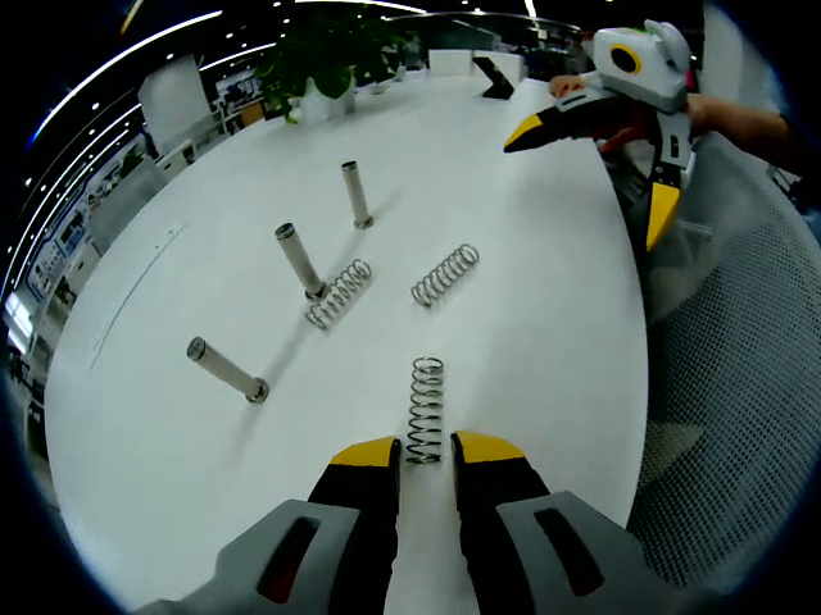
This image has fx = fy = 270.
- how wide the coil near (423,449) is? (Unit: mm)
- 16mm
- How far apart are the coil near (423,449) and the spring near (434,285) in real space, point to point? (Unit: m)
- 0.098m
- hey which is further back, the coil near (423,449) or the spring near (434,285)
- the spring
